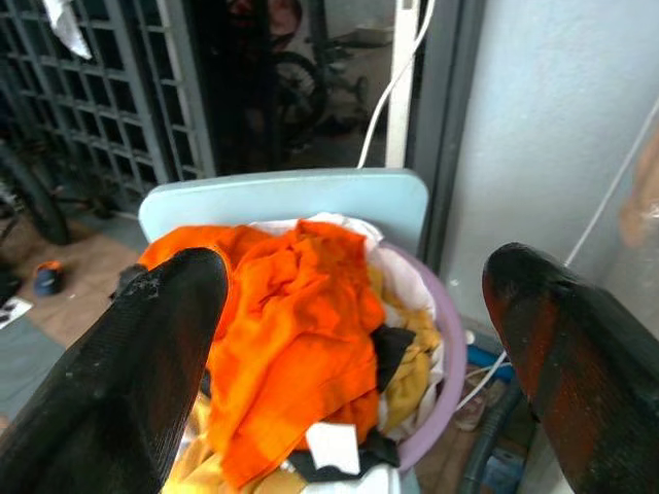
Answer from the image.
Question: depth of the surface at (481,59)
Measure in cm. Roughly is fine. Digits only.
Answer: 78

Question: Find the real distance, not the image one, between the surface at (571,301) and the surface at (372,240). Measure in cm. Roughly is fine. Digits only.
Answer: 44

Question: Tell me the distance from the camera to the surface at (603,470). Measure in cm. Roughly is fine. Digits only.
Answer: 6

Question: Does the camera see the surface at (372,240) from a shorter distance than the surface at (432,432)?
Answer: No

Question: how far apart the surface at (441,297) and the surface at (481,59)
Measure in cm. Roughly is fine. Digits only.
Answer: 54

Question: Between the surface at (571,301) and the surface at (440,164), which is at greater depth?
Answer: surface at (440,164)

